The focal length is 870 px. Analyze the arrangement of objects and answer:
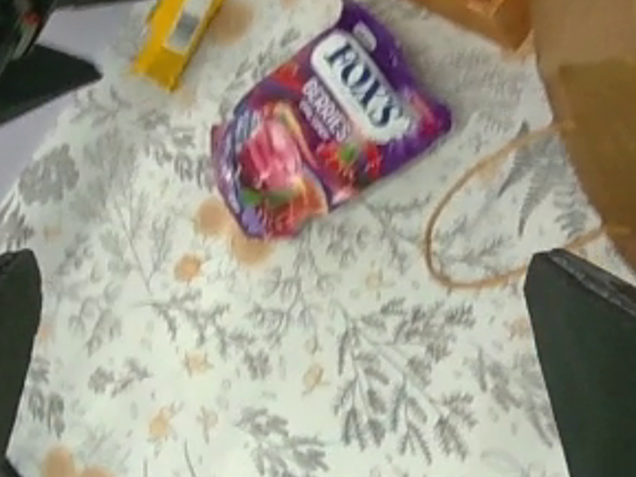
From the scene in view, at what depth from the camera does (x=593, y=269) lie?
0.13m

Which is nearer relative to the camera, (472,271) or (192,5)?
(472,271)

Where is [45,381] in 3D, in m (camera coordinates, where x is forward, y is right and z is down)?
(0.628, -0.198, 0.103)

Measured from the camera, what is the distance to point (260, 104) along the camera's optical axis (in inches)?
22.65

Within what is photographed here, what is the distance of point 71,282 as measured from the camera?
2.126ft

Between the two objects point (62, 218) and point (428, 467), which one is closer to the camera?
point (428, 467)

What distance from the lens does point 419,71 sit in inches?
21.96

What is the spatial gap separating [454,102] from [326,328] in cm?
16.2

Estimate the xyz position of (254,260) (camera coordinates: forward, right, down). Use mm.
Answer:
(575, -43, 14)

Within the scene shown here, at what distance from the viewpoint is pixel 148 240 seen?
62.5 cm

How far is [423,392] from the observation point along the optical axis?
493 mm

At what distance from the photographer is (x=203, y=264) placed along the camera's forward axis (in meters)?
0.59

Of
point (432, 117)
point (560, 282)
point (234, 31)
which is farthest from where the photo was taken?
point (234, 31)

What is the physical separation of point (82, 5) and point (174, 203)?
20.7 centimetres

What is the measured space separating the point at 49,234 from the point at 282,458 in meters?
0.28

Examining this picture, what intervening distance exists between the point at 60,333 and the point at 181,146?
0.17 meters

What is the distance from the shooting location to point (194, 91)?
648mm

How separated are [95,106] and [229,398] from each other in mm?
285

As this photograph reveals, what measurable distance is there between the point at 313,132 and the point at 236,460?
207mm

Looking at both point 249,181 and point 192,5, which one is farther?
point 192,5

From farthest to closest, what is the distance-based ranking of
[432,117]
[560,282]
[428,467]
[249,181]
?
[249,181], [432,117], [428,467], [560,282]

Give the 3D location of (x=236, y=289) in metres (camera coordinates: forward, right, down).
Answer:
(0.575, -0.054, 0.033)

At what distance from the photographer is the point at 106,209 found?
65.5cm
